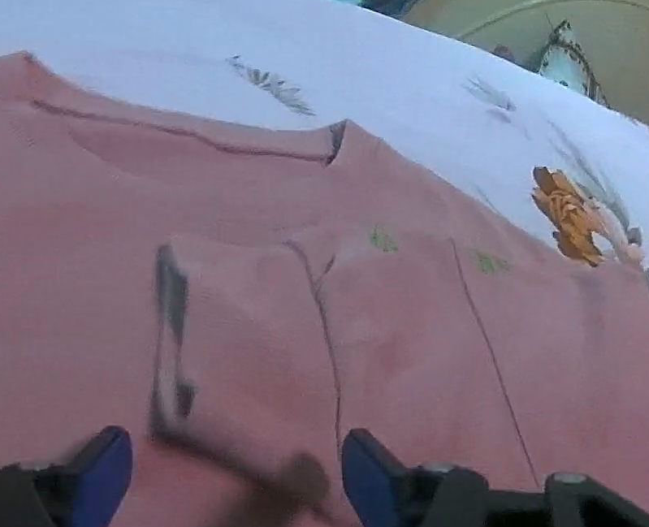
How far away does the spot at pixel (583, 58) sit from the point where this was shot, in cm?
About 147.2 cm from the camera.

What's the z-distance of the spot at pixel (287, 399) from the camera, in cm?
It's roughly 17.9 cm from the lens.

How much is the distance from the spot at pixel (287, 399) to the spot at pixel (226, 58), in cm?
About 22.7 cm.

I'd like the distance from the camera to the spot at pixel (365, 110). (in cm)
Maybe 36.5 cm.

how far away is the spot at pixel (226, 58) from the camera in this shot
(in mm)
Depth: 333 mm.

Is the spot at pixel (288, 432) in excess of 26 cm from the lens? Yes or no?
No

